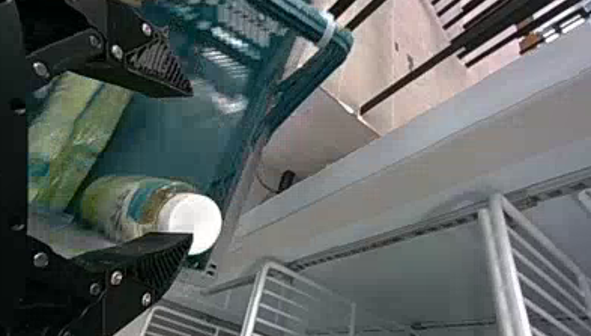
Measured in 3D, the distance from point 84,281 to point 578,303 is 14 inches.
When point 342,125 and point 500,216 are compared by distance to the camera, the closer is point 500,216.
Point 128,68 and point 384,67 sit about 62 inches from each other.
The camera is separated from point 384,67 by 61 inches.
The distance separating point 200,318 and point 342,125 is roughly 32 inches.
